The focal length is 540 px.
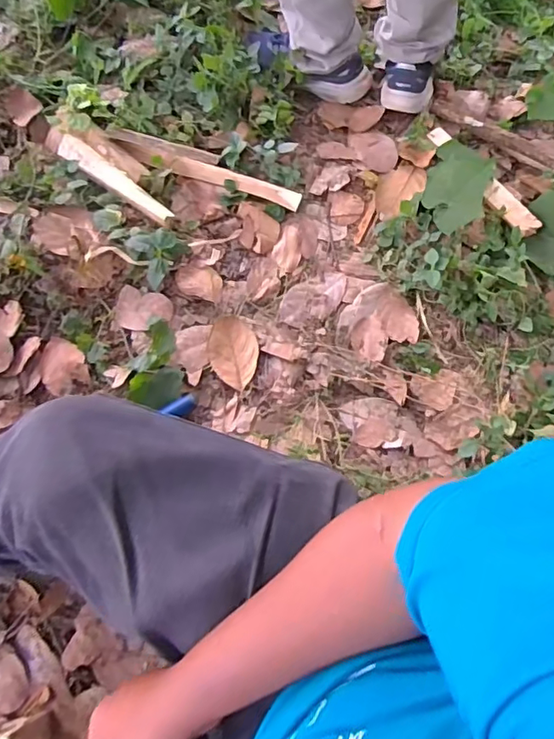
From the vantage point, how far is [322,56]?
2.987ft

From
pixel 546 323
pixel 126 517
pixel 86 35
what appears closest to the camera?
pixel 126 517

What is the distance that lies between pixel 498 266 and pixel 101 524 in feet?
2.09

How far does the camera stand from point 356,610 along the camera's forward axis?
1.216ft

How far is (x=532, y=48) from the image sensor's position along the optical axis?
0.91 meters

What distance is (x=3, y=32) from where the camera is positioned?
1.13 meters

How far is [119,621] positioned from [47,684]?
0.34 metres

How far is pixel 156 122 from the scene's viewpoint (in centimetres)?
95.7

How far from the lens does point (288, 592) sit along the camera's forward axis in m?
0.40

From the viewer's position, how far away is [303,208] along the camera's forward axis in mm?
941

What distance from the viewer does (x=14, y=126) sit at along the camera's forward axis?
1023 millimetres

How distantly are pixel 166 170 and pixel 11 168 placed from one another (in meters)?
0.31

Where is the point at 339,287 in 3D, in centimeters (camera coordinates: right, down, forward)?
(10.7, -14.0, 88.8)

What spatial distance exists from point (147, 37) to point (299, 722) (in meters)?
1.12

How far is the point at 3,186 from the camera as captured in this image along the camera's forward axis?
3.266 ft

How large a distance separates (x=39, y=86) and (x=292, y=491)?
96.3 centimetres

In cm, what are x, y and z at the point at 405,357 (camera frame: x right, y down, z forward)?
(19.4, -2.2, 80.5)

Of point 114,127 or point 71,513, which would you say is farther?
point 114,127

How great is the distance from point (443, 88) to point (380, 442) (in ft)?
2.27

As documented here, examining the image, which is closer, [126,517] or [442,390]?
[126,517]

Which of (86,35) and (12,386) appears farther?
(86,35)

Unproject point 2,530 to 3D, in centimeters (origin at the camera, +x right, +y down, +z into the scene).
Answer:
(-24.2, 13.6, 57.3)

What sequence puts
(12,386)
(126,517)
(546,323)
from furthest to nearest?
(12,386)
(546,323)
(126,517)
